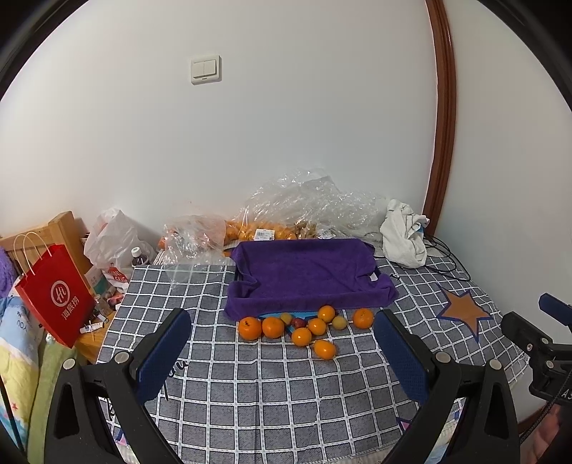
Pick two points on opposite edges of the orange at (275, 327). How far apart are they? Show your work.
True span ≈ 3.9 cm
Opposite edges: (261, 327), (284, 327)
Apparent span = 284 - 261 = 23 px
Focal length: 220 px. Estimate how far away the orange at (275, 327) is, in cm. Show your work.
Distance from the camera = focal length · true span / apparent span = 220 · 3.9 / 23 = 37.3 cm
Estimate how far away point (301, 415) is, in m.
0.25
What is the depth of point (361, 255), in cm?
54.6
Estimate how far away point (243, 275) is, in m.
0.48
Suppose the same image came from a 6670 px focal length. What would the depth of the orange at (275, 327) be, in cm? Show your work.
Distance from the camera = focal length · true span / apparent span = 6670 · 3.9 / 23 = 1131.0 cm
